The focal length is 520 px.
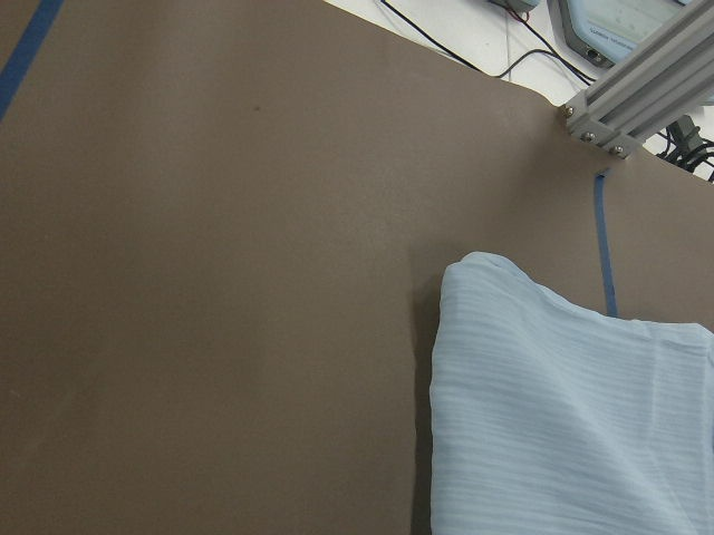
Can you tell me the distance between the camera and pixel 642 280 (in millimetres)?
405

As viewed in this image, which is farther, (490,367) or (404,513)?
(490,367)

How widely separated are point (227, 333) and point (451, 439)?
0.427 feet

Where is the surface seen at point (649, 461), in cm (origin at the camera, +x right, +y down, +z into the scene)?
(19.1, 12.6, 33.9)

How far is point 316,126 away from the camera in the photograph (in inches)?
12.88

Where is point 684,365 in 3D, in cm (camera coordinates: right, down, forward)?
(23.7, 6.9, 37.5)

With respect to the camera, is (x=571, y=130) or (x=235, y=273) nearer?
(x=235, y=273)

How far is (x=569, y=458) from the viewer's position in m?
0.306

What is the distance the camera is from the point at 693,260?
444mm

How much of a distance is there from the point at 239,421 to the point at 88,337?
0.252 feet

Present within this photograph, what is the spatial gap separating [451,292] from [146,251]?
0.163 meters

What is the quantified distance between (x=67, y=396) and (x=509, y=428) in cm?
22.6

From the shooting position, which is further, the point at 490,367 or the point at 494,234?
the point at 494,234

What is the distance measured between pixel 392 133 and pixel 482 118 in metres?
0.088

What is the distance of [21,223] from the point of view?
9.24 inches

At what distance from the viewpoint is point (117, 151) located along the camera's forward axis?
26.7 centimetres

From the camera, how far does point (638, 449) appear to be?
33.9 cm

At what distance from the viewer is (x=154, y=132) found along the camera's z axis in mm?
279

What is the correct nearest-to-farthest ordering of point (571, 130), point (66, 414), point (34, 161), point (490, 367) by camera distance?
point (66, 414), point (34, 161), point (490, 367), point (571, 130)

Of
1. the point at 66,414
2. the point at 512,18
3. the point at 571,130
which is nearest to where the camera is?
the point at 66,414

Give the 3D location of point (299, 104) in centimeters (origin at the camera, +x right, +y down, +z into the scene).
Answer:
(-3.7, -10.5, 32.8)

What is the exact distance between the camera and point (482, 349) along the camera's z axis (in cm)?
28.9

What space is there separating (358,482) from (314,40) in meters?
0.281
